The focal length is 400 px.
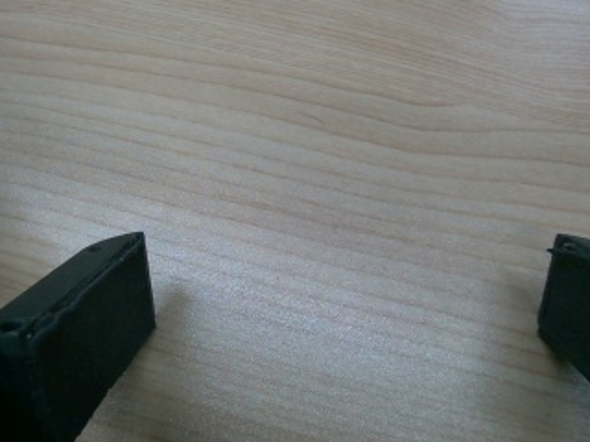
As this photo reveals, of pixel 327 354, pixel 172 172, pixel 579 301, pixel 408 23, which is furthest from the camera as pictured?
pixel 408 23

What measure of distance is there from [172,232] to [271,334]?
38 millimetres

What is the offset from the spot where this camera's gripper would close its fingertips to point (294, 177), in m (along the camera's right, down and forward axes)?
(-0.013, -0.019, 0.002)

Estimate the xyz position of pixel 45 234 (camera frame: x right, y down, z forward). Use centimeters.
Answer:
(-6.7, 0.4, 10.9)

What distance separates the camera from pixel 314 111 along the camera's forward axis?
12.5cm

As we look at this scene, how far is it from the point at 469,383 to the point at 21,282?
4.38 inches

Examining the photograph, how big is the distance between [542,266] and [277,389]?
0.073 meters

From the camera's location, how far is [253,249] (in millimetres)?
105

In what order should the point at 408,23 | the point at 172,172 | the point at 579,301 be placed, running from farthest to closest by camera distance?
the point at 408,23 > the point at 172,172 > the point at 579,301

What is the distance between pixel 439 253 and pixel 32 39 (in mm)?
155

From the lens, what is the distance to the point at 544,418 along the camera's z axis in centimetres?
8.4

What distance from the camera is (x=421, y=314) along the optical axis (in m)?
0.096

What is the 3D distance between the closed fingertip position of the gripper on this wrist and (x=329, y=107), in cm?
4.4

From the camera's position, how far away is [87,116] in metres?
0.127

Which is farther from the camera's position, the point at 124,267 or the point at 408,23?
the point at 408,23

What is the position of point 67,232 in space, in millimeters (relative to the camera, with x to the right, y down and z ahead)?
(-61, 3, 109)

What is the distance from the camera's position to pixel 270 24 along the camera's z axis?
144 mm

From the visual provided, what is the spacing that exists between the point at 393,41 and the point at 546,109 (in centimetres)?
5.5

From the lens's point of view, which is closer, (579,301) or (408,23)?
(579,301)

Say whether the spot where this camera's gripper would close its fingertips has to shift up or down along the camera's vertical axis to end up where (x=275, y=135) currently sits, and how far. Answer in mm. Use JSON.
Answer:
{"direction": "up", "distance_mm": 32}

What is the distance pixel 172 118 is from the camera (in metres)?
0.125

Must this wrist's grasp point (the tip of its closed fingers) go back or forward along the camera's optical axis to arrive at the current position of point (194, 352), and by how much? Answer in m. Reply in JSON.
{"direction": "back", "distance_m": 0.018}

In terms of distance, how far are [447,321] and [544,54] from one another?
0.335ft

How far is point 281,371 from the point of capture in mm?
91

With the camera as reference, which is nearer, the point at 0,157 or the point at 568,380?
the point at 568,380

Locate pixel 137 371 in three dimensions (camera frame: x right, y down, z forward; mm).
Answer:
(-36, 34, 92)

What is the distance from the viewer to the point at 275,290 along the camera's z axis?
0.100 meters
